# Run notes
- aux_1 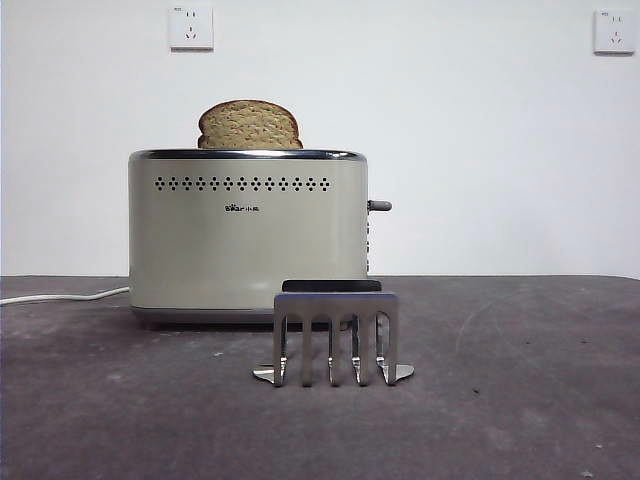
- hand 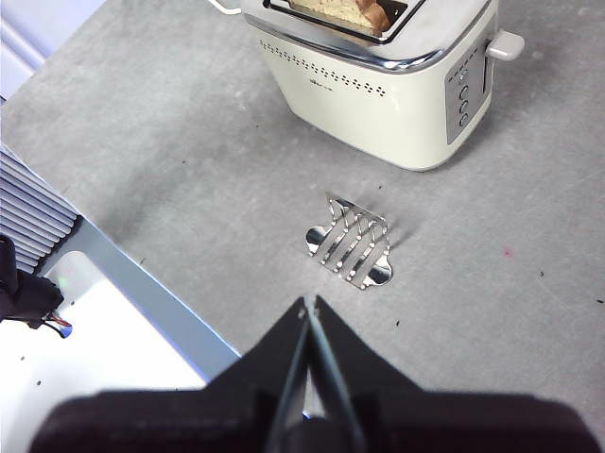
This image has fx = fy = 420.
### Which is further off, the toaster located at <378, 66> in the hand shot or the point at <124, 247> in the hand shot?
the point at <124, 247> in the hand shot

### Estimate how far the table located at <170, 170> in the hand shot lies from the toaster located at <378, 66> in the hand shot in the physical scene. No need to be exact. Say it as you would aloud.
three hundred seventy-seven millimetres

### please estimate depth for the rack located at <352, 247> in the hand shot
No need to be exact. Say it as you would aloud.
four hundred eighty-nine millimetres

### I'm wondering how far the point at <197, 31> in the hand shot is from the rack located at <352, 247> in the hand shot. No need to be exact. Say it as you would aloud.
five hundred twelve millimetres

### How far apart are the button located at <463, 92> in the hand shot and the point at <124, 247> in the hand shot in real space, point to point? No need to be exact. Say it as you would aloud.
four hundred sixty-seven millimetres

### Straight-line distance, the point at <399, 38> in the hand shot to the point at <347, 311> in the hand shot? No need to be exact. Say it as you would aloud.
two hundred seventy-three millimetres

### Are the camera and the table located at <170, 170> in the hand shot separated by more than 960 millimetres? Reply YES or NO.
NO

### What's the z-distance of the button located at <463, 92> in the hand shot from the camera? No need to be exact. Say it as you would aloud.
four hundred eight millimetres

